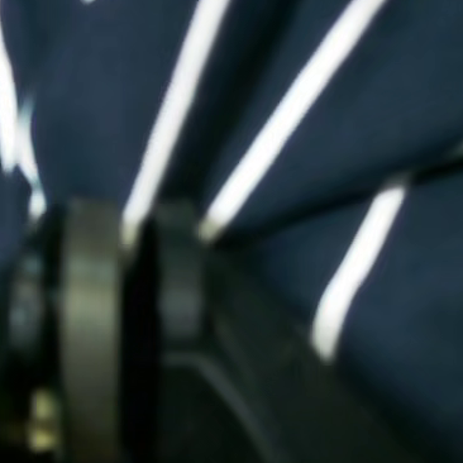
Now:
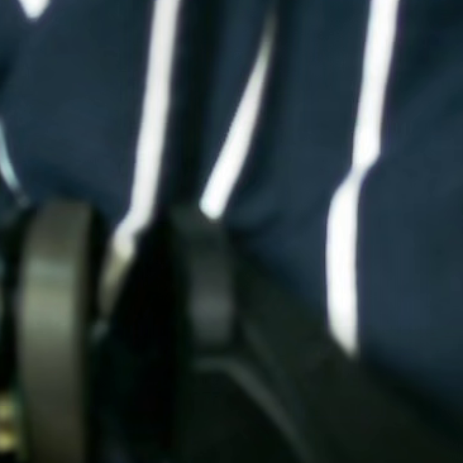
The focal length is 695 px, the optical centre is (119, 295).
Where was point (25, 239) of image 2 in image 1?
on the gripper
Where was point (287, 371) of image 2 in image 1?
on the gripper
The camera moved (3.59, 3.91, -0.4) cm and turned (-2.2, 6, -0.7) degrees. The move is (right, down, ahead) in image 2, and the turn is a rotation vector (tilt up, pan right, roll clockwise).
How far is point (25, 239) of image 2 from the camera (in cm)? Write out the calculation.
Same point in image 1: it moves with the camera, so can't triangulate
Estimated depth ≈ 9.4 cm
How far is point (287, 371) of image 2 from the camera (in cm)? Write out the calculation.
Same point in image 1: it moves with the camera, so can't triangulate
Estimated depth ≈ 7.8 cm
